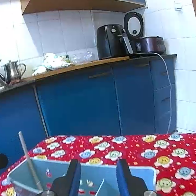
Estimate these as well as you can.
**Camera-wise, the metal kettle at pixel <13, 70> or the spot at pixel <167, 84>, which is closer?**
The metal kettle at pixel <13, 70>.

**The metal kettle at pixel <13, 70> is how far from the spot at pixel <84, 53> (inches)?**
25.2 in.

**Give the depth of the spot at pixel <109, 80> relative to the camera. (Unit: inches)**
38.4 in.

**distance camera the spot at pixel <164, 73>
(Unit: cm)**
132.2 cm.

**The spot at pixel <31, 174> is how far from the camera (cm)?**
22.9 cm.

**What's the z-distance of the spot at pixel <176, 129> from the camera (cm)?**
155.9 cm.

